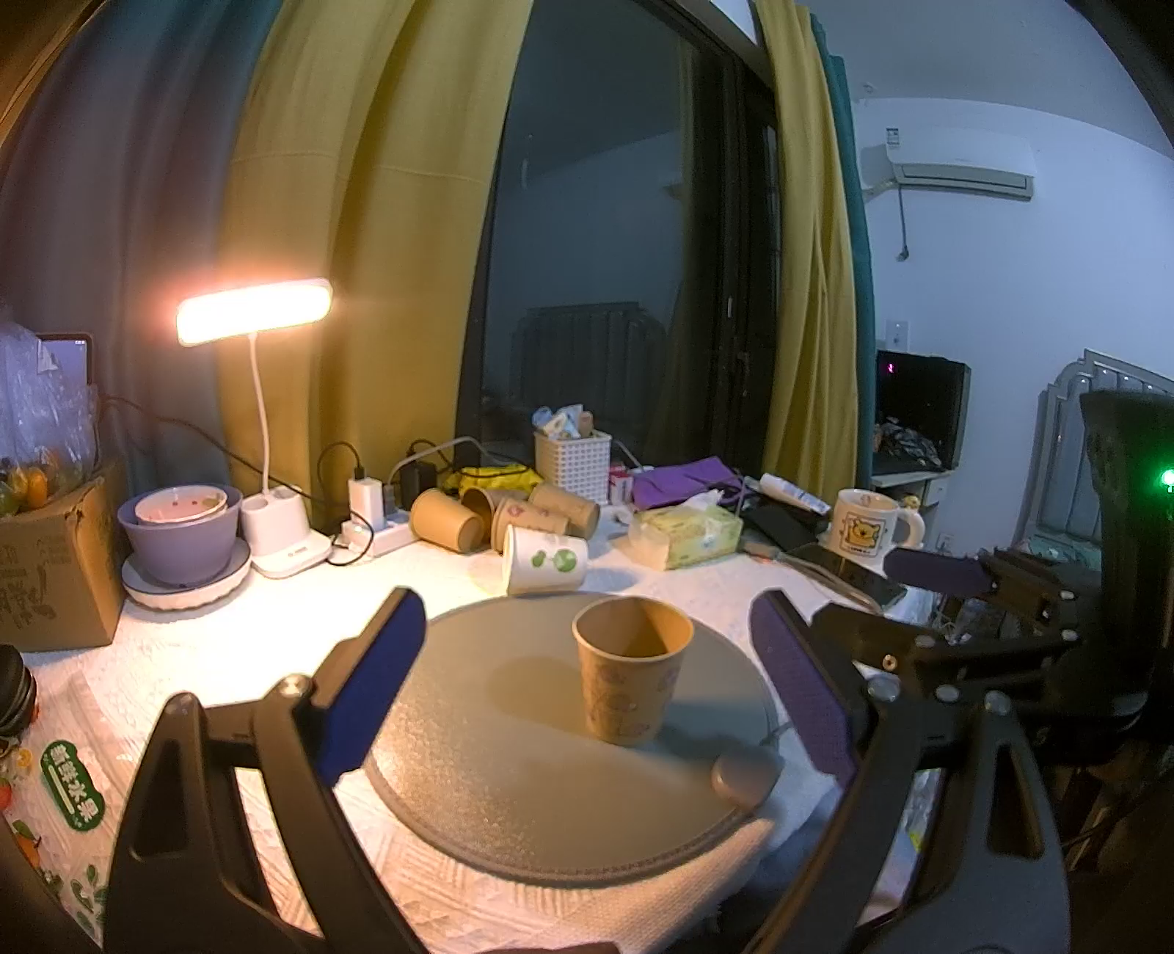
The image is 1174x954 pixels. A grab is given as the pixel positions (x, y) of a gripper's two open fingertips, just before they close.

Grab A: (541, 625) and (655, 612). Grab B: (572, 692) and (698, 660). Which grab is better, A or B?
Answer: B

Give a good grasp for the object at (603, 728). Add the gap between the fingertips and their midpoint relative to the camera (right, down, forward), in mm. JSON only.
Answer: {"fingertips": [[558, 653], [699, 669]], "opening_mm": 90, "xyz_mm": [28, 118, 265]}

